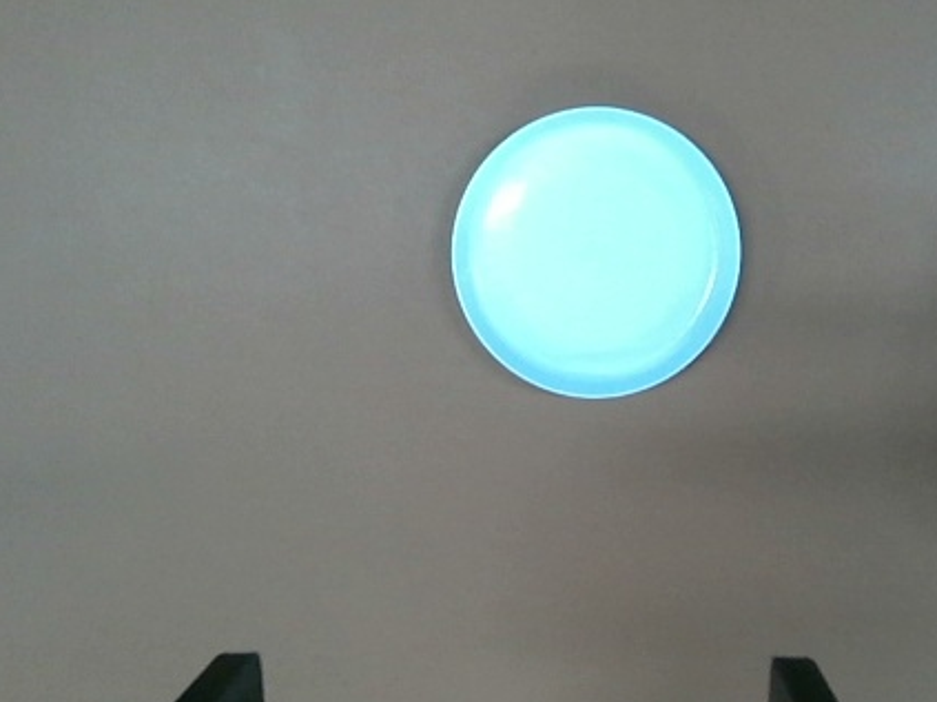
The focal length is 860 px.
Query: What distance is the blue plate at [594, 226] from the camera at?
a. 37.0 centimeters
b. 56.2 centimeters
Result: b.
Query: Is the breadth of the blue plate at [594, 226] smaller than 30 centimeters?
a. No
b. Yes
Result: b.
